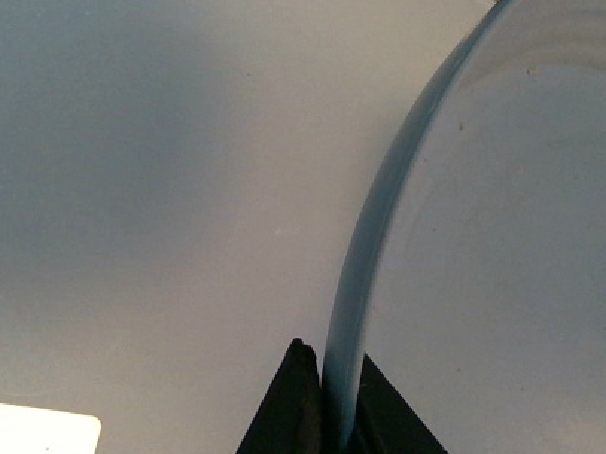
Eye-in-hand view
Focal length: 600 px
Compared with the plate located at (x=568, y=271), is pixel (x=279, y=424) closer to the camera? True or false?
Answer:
true
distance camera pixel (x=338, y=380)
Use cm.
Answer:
Roughly 8.6 centimetres.
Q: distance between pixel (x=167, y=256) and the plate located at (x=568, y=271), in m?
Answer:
Around 0.255 metres.
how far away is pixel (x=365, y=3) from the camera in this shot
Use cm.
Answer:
Estimated at 48.8 centimetres.
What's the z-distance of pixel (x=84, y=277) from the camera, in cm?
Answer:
Maybe 32.2 centimetres.
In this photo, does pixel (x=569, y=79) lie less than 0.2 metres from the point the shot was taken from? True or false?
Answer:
true
